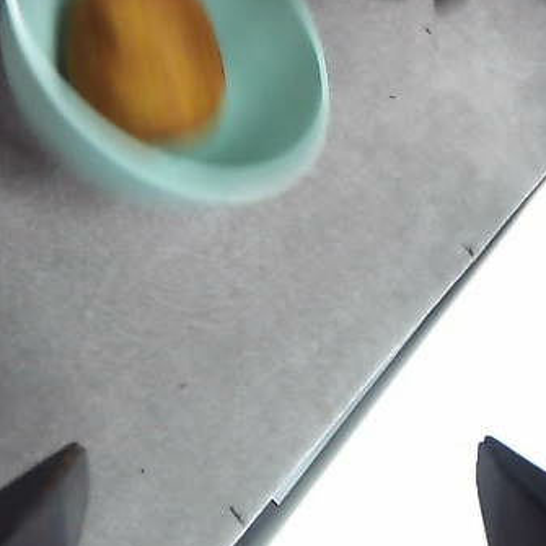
The alignment correction needed for the yellow-brown fruit at (x=144, y=54) in the end effector's frame is 6 cm left and 5 cm up.
From the end effector fingertips to the bowl at (x=289, y=119) it is 23 cm.
The forward offset of the yellow-brown fruit at (x=144, y=54) from the gripper's fingertips along the approach axis is 21 cm.
